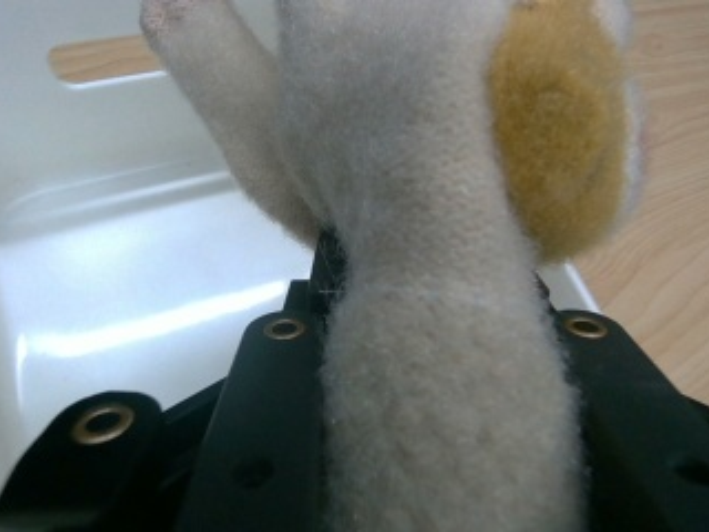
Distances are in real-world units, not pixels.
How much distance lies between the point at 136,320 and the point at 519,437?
0.664 feet

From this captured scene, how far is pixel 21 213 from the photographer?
0.239 meters

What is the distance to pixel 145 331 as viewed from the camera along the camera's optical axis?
22.1cm

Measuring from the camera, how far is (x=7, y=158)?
228mm

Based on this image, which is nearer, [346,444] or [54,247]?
[346,444]

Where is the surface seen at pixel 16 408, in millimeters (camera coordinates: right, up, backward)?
(-138, -58, -202)

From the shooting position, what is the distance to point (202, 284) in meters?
0.235

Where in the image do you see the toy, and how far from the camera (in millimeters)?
(450, 408), 61 millimeters

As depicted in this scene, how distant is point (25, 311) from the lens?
0.719ft

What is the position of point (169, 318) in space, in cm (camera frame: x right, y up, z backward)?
(-8.5, -2.4, -22.5)

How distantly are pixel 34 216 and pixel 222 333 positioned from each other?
4.33 inches

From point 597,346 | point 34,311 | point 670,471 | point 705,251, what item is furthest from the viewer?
point 705,251

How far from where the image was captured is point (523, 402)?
6.1 centimetres

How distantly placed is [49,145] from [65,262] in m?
0.056

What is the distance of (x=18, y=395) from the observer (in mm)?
204

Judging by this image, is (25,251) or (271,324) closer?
(271,324)

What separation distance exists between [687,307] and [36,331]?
0.344 metres

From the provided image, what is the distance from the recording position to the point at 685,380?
254mm
